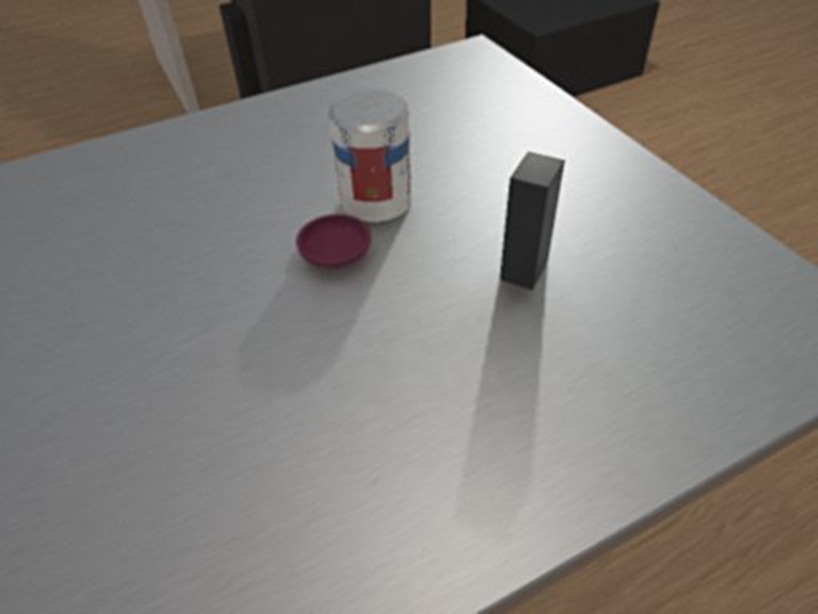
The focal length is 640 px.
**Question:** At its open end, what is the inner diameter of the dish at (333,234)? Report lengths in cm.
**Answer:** 6

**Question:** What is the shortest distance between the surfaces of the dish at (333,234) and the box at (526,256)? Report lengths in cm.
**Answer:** 13

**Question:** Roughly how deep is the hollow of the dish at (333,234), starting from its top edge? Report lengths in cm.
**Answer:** 1

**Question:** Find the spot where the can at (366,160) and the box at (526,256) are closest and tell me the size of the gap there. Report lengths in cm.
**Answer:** 12

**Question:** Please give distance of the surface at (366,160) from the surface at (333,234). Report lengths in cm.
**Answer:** 8

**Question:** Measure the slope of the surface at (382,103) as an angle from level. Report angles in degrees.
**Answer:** 0

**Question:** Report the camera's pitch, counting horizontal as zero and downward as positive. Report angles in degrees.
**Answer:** 46

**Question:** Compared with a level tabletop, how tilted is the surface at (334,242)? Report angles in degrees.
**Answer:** 0

